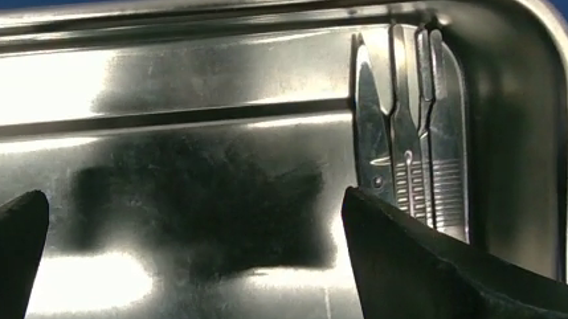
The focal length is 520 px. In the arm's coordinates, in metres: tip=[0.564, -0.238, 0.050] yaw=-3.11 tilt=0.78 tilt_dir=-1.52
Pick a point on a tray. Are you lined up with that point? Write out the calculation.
Tray: at (184, 127)
Where the gripper would land, going straight down: (199, 181)
Error right in the picture ≈ -0.005 m
Error up in the picture ≈ 0.018 m
Picture right, in the arm's axes = (cos(yaw), sin(yaw)) = (cos(-3.11), sin(-3.11)) = (-1.000, -0.032)
Picture up, in the arm's axes = (-sin(yaw), cos(yaw)) = (0.032, -1.000)
Move = error right × picture right + error up × picture up = -0.005 × (-1.000, -0.032) + 0.018 × (0.032, -1.000) = (0.006, -0.018) m
Goal = tip + move = (0.564, -0.238) + (0.006, -0.018) = (0.570, -0.256) m
Distance to move = √(0.006² + (-0.018)²) = 0.019 m
Lined up (within 0.02 m)? 0.019 < 0.02, so yes
